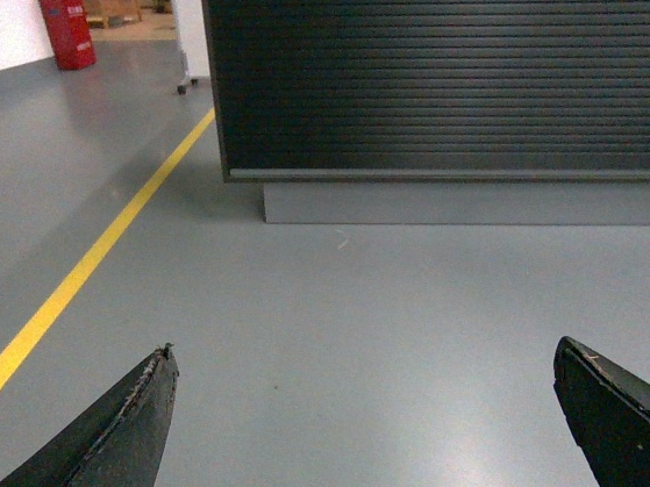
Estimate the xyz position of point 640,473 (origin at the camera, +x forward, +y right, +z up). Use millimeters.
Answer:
(76, 52, -38)

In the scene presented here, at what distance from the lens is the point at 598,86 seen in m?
1.109

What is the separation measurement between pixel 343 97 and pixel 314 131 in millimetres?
112

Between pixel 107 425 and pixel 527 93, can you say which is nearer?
pixel 107 425

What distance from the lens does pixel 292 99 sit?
3.744 ft

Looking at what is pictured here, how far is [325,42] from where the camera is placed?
1.074 meters

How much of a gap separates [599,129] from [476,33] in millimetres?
400

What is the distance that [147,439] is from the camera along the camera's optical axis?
3.35 inches

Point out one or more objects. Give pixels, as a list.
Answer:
- smooth grey floor [404, 314]

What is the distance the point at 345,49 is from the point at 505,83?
1.259 ft

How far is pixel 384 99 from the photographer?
1133 mm

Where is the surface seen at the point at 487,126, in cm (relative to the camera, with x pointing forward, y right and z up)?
(116.0, 40.0, 29.0)

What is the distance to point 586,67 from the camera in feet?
3.575

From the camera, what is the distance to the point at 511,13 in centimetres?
103.8

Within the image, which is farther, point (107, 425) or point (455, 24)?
point (455, 24)

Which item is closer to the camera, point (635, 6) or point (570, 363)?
point (570, 363)

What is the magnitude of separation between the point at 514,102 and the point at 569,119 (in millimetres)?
146

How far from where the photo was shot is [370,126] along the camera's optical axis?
3.822 ft
